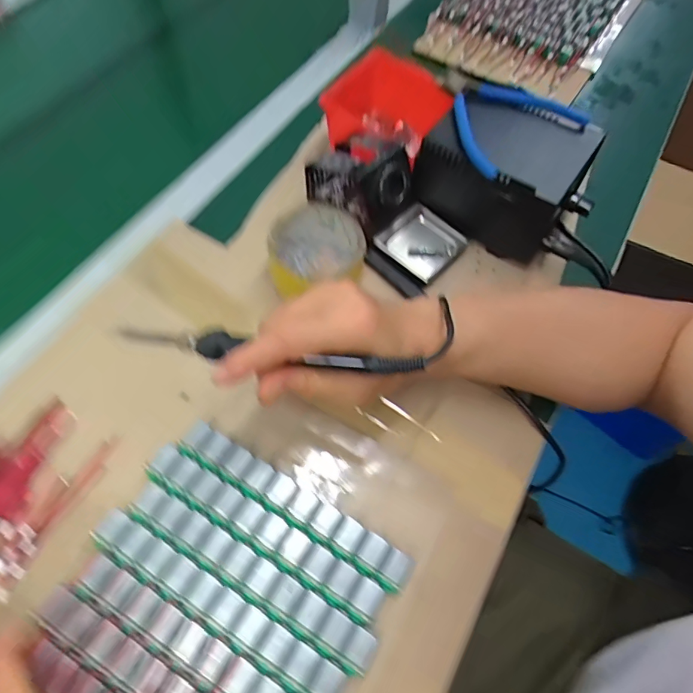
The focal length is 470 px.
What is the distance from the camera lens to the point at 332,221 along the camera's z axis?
17.52 inches

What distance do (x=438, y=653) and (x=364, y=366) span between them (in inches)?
8.41

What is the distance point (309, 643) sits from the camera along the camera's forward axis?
1.007ft

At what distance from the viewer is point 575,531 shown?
1106 millimetres

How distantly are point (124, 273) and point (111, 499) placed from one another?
204 millimetres

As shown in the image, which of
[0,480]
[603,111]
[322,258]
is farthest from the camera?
[603,111]

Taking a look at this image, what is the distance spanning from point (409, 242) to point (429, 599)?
324 millimetres

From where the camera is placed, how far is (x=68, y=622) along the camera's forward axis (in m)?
0.304

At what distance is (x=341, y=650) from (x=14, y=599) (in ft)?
0.719

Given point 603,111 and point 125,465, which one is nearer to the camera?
point 125,465

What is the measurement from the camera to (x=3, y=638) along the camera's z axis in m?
0.274

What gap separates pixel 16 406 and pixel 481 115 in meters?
0.501

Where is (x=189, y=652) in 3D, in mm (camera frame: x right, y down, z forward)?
(-100, 195, 301)

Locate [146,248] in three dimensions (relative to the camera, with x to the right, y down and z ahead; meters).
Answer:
(-0.190, -0.093, 0.450)

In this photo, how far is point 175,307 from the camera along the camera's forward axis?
16.84 inches

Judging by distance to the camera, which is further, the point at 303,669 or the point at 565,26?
the point at 565,26

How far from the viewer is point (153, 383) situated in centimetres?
39.3

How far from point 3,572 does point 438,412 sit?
1.097 ft

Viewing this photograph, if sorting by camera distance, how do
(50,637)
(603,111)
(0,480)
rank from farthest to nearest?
(603,111), (0,480), (50,637)

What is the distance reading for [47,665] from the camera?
29.1cm

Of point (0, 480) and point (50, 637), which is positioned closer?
point (50, 637)

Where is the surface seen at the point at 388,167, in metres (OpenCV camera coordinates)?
(0.038, -0.161, 0.427)

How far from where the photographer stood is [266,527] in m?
0.337
